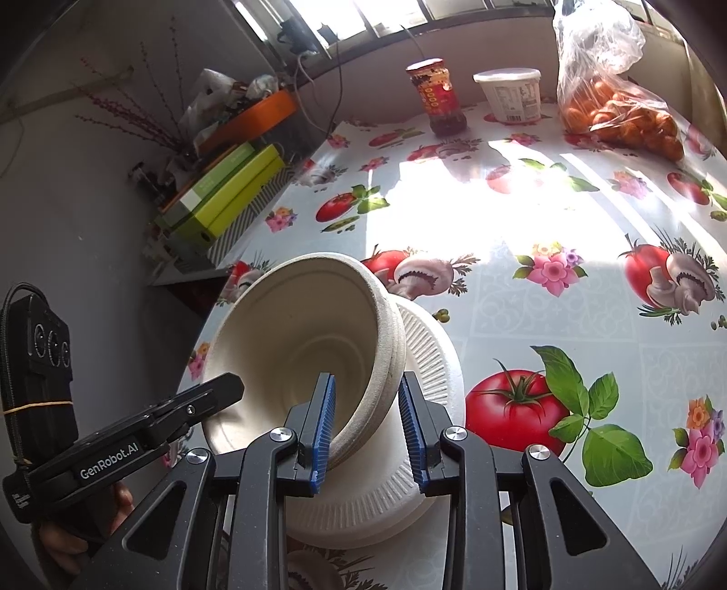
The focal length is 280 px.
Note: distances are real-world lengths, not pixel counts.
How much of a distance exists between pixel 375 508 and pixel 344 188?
1.384 ft

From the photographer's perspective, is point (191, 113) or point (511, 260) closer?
point (511, 260)

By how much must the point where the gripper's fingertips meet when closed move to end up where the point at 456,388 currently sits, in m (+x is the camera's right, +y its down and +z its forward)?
(0.049, 0.007, 0.011)

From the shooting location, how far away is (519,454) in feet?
0.231

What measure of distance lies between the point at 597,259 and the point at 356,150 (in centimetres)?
50.3

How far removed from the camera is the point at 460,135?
0.377m

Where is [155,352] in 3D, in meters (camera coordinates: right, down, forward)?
(-0.840, 0.179, 0.893)

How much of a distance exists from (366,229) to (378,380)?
239mm

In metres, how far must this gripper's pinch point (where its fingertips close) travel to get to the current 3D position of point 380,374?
0.028

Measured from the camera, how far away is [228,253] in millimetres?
512

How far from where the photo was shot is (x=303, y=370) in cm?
18.5

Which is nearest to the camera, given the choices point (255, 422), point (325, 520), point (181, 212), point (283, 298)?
point (325, 520)

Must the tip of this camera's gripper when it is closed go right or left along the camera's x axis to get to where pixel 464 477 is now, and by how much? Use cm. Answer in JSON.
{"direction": "right", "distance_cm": 2.5}

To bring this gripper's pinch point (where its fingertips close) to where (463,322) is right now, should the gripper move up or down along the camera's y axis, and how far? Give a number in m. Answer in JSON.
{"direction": "up", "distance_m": 0.026}

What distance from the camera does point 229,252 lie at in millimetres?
510

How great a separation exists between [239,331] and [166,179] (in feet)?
3.271

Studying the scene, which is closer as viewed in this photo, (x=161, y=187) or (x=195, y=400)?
(x=195, y=400)

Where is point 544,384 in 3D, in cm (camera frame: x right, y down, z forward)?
(10.7, 4.5, 13.5)

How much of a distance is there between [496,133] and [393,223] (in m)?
0.254

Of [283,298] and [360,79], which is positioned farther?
[360,79]

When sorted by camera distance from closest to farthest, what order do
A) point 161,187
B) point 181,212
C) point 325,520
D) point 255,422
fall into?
point 325,520
point 255,422
point 181,212
point 161,187

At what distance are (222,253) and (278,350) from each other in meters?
0.409

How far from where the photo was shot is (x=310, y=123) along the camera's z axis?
0.634 meters

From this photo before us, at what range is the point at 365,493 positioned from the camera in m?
0.125

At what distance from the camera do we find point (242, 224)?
0.535 metres

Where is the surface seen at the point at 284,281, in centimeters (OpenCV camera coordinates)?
(-5.2, -1.7, 17.9)

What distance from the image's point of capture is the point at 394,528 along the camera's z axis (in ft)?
0.360
